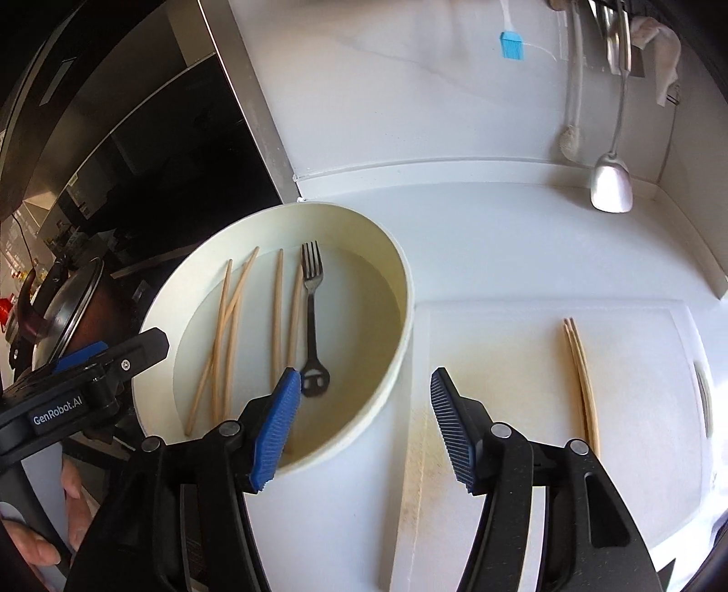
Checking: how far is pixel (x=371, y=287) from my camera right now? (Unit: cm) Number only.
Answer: 27.6
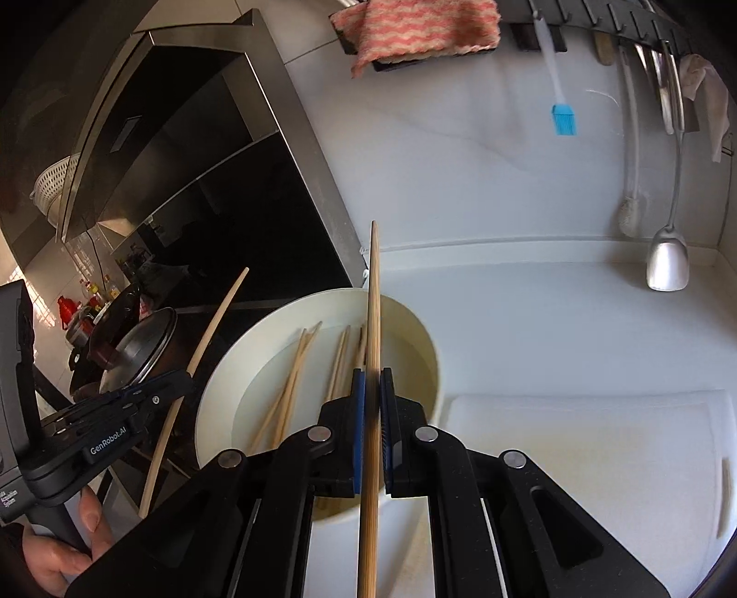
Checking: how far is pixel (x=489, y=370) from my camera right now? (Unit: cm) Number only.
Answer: 29.7
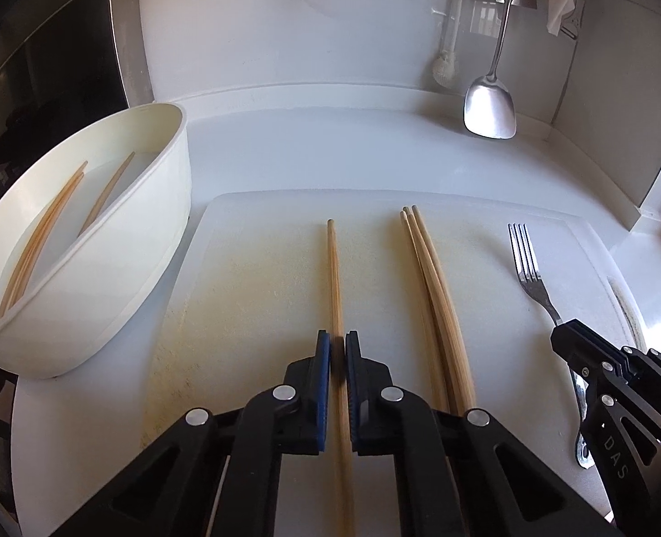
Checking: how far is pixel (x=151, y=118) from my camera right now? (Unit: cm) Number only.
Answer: 21.4
